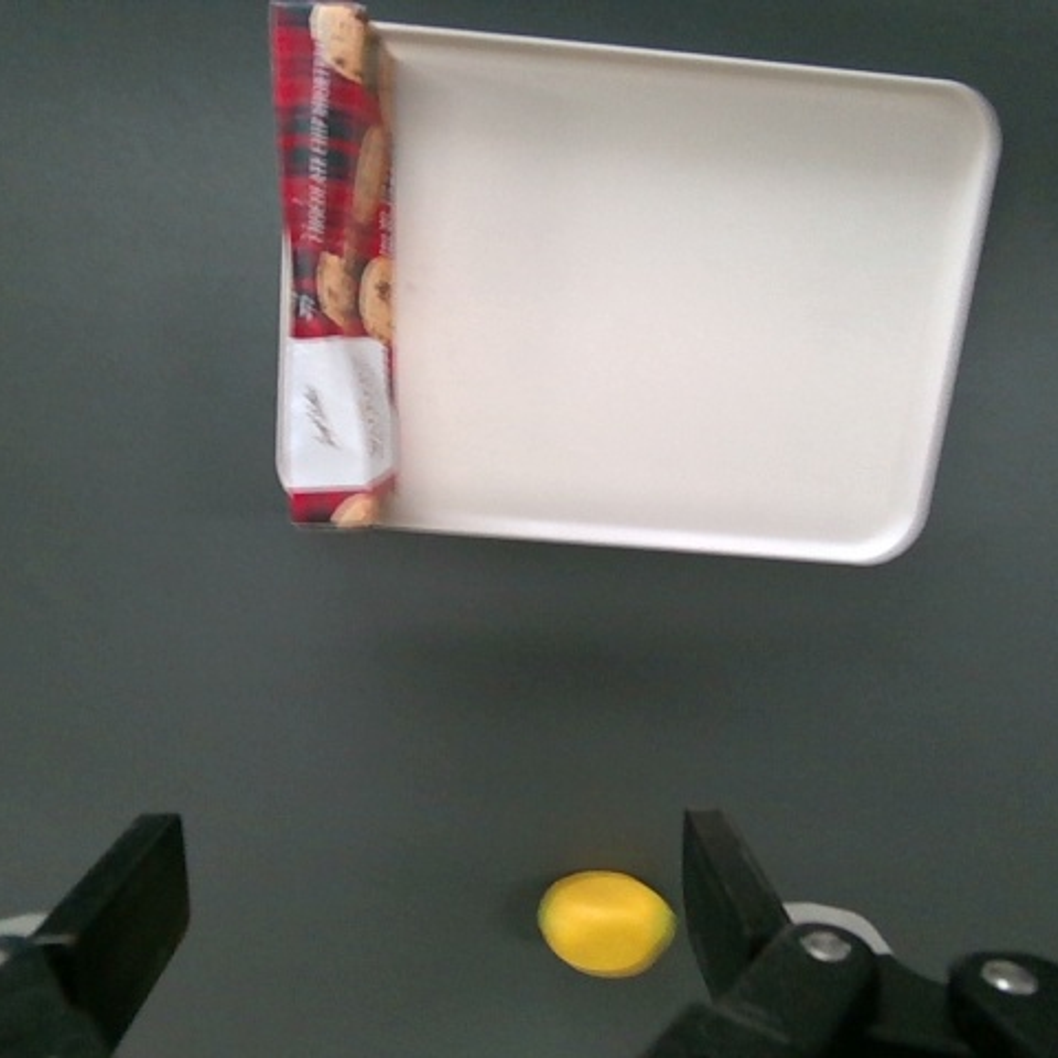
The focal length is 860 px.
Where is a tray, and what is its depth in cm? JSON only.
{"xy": [662, 287], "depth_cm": 47.7}
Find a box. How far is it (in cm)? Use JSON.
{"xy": [336, 265], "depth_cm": 40.5}
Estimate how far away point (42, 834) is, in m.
0.555
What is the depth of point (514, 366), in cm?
48.7
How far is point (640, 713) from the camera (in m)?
0.537
